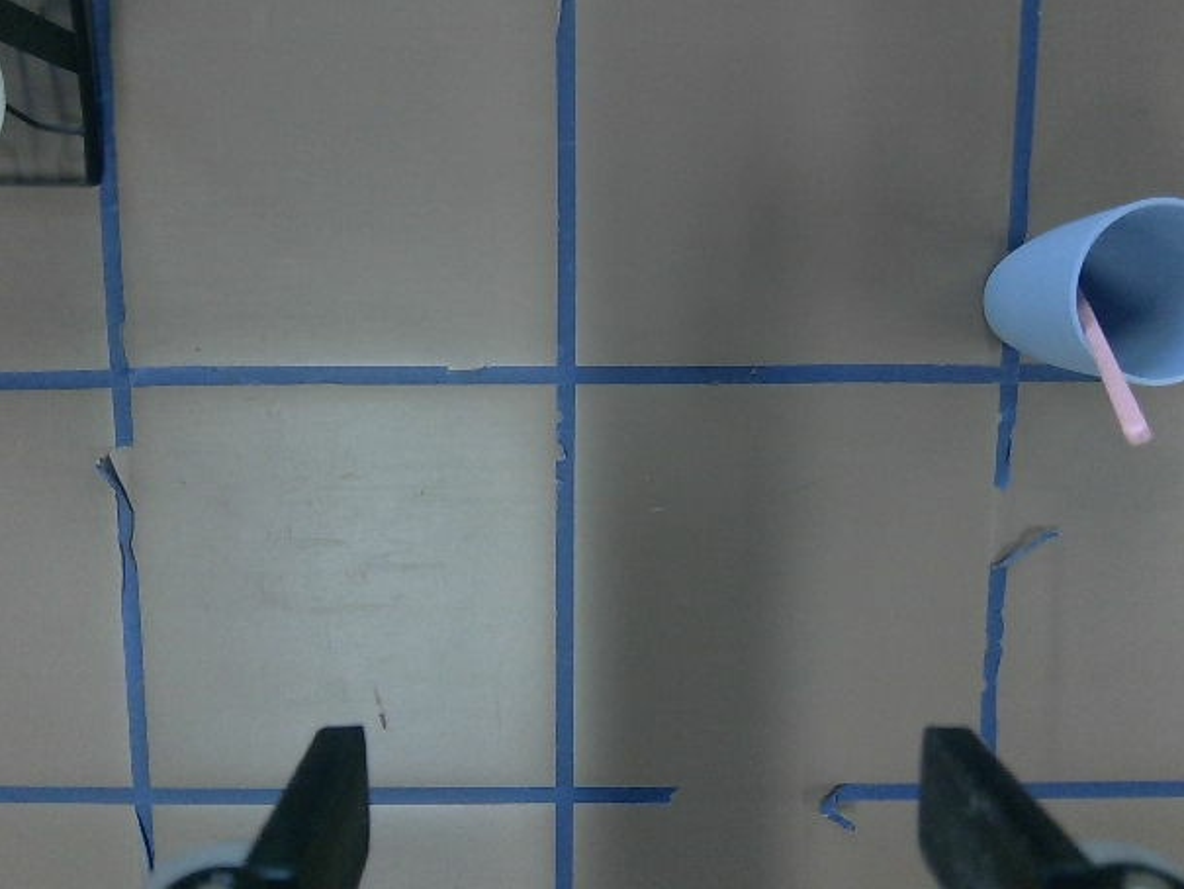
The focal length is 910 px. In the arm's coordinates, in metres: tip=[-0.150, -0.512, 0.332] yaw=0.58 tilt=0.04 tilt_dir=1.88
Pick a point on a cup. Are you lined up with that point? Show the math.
Cup: pixel (1124, 253)
Where the gripper would land: (587, 484)
Gap right in the image ≈ 0.260 m
Gap up in the image ≈ 0.114 m
Image right, in the arm's axes = (cos(yaw), sin(yaw)) = (cos(0.58), sin(0.58)) = (0.836, 0.548)
Image up, in the arm's axes = (-sin(yaw), cos(yaw)) = (-0.548, 0.836)
Move = gap right × image right + gap up × image up = 0.260 × (0.836, 0.548) + 0.114 × (-0.548, 0.836) = (0.155, 0.238) m
Target = tip + move = (-0.150, -0.512) + (0.155, 0.238) = (0.005, -0.274) m
Length of the move = √(0.155² + 0.238²) = 0.284 m
Lined up (within 0.02 m)? 0.284 ≥ 0.02, so no
